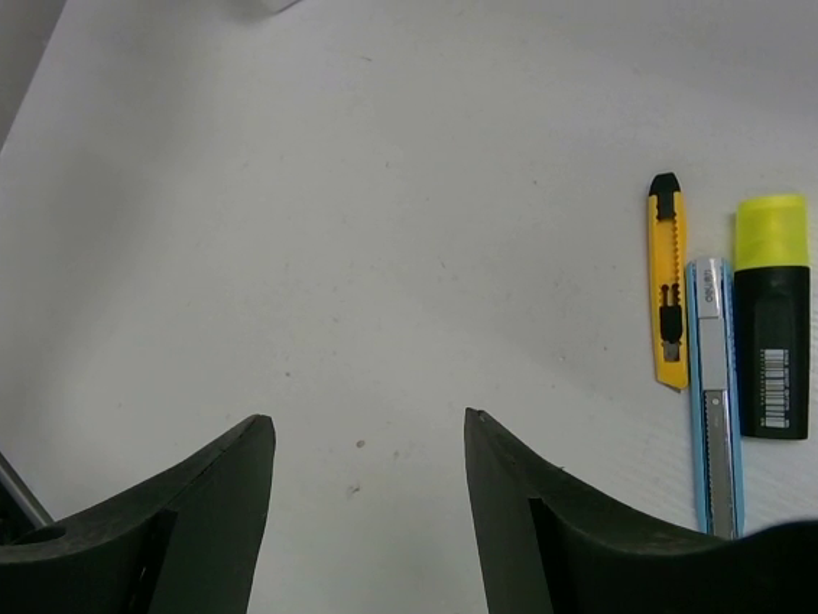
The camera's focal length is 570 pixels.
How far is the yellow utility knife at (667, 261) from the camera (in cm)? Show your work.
Actual size ≈ 10.0 cm
Edges: (666, 174), (670, 384)
Size in pixels = sqrt((670 - 666)^2 + (384 - 174)^2) = 210 px
Distance from the camera = focal length * actual size / size in pixels = 570 * 10.0 / 210 = 27.1 cm
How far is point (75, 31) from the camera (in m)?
0.56
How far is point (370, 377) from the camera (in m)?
0.34
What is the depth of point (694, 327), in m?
0.26
